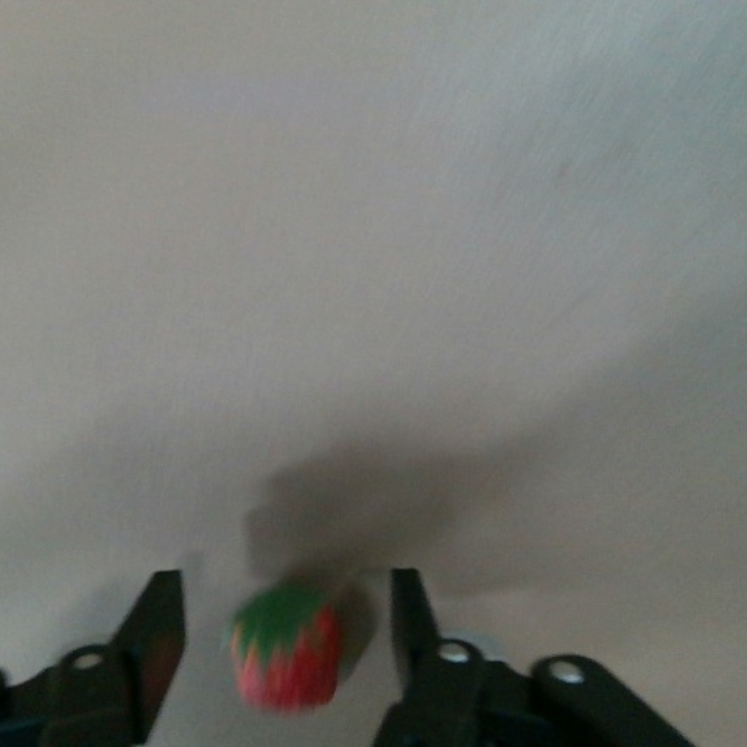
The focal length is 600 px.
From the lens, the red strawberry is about 6.0 inches away.
